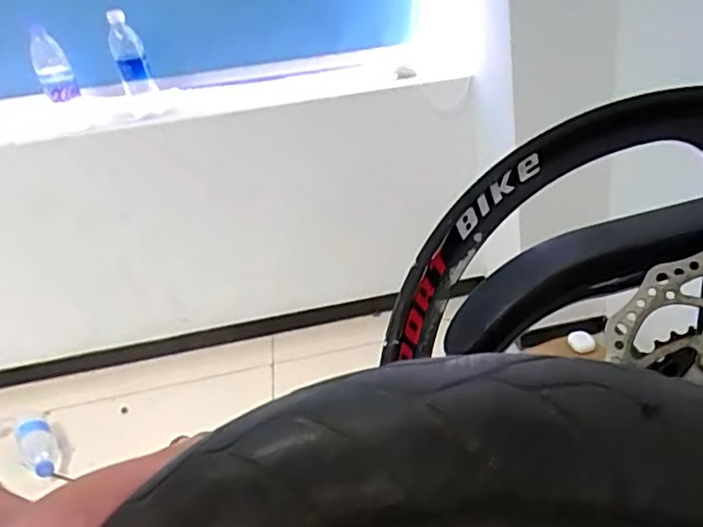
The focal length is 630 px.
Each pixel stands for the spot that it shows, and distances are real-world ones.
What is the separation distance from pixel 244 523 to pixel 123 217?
1.504m

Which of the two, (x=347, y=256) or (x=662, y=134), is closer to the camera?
(x=662, y=134)

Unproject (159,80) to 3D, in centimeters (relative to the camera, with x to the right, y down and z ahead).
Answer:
(-40.9, -39.2, 152.9)

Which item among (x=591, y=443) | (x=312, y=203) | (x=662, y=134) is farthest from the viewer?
(x=312, y=203)

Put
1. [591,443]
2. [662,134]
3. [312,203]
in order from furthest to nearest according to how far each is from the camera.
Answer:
[312,203] → [662,134] → [591,443]

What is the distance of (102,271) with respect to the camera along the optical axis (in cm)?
158.8

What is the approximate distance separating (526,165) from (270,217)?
115.1cm

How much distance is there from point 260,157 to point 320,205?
17.3cm

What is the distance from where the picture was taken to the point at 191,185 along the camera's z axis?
1.548 metres

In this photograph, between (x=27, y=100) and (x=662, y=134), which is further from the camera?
(x=27, y=100)

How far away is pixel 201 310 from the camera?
5.256ft

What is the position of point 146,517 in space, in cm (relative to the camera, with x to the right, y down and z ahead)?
(-5.3, 6.6, 16.4)

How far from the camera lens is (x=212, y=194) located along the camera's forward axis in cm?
155.0

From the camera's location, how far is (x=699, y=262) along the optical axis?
320mm

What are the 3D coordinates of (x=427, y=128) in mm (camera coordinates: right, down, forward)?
(174, -291, 1414)

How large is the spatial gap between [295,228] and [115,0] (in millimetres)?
581

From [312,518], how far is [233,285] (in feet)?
4.829

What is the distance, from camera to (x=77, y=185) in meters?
1.546

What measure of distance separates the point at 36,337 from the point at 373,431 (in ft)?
5.415

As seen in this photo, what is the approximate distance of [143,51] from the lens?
1472 mm

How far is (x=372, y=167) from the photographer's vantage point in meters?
1.409

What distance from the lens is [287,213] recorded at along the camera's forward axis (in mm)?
1522
